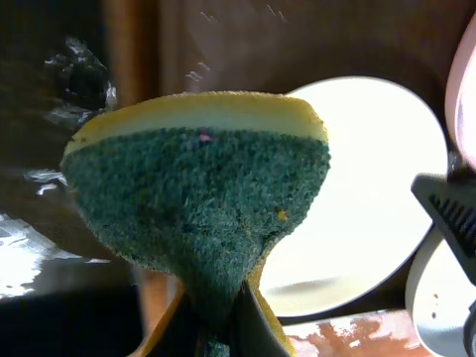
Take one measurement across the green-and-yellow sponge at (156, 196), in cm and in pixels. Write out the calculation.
Actual size ≈ 5.5 cm
Endpoints: (66, 179), (297, 225)
Size in pixels = sqrt((297 - 66)^2 + (225 - 179)^2) = 236 px
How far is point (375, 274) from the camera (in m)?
0.273
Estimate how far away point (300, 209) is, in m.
0.076
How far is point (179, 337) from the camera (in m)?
0.065
